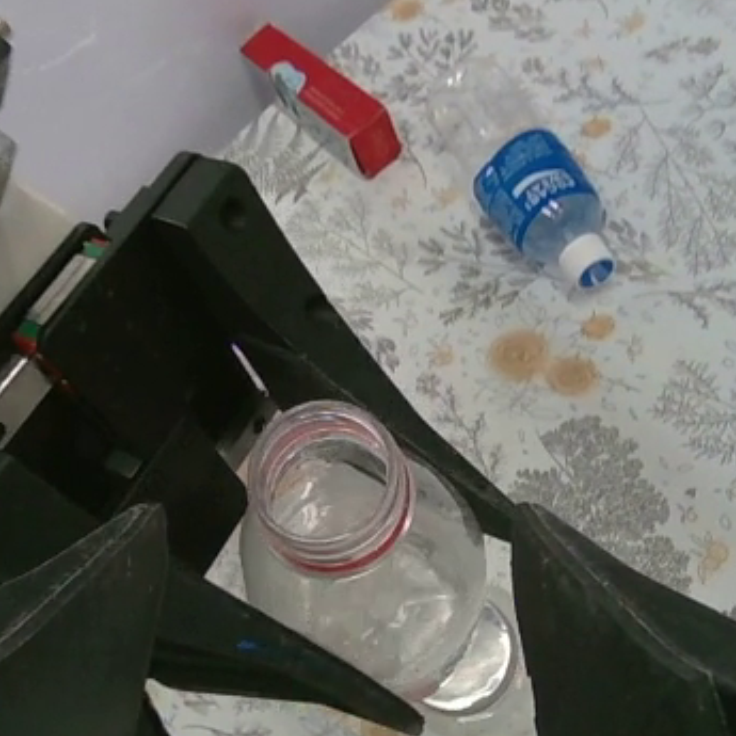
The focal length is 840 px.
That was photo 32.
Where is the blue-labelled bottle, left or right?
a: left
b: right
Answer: b
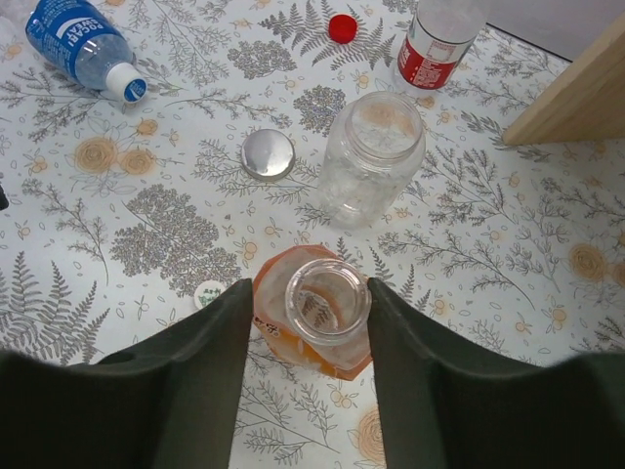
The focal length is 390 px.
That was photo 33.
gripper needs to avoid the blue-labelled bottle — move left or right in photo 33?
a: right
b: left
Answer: a
